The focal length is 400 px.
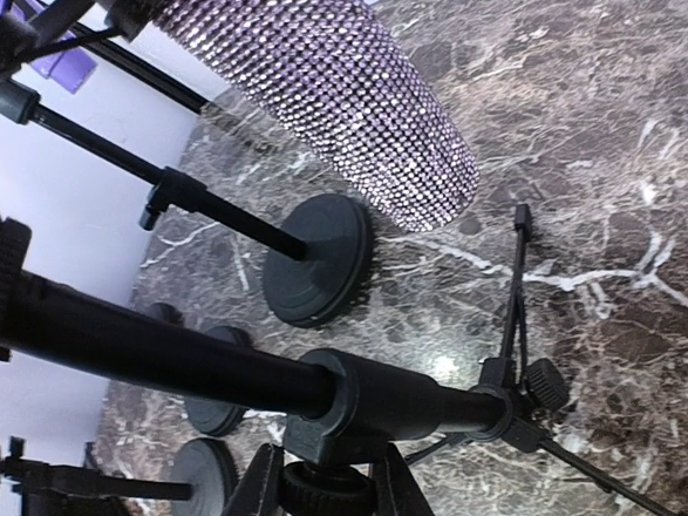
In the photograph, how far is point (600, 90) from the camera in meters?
0.211

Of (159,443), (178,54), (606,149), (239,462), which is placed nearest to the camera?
(606,149)

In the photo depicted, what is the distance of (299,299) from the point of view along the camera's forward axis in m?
0.302

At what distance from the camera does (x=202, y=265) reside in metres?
0.477

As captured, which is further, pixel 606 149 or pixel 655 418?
pixel 606 149

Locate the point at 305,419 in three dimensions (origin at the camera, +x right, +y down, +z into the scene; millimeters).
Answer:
(-8, 32, 76)

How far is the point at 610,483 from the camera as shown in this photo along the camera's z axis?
0.132m

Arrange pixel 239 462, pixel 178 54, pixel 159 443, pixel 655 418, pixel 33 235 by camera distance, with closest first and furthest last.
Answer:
pixel 655 418 → pixel 239 462 → pixel 159 443 → pixel 33 235 → pixel 178 54

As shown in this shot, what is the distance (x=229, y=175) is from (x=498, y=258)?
1.306ft

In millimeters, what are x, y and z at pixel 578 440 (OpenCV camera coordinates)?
(116, 89, 160)

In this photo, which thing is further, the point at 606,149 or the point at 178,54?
the point at 178,54

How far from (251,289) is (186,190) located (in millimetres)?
159

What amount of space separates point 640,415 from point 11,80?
0.378 meters

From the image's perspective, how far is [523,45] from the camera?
26.6 cm

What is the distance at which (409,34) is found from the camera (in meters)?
0.368

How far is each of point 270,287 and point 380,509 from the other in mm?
276

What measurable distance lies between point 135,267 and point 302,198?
47.5 cm

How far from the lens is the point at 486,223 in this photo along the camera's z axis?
24.1 cm

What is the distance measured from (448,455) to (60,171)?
0.732 m

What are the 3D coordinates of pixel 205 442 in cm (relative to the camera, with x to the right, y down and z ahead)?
(-12.5, 17.0, 32.6)

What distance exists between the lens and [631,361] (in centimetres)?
15.7

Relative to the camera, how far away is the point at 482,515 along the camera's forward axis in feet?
0.572

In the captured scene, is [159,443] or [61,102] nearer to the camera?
[159,443]
